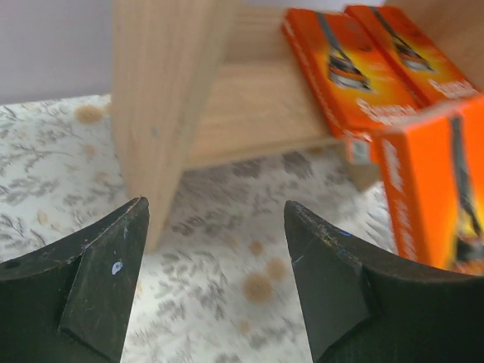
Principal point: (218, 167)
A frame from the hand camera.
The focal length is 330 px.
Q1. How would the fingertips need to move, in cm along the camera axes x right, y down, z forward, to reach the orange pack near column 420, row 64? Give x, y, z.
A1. [24.0, -13.9, 23.0]

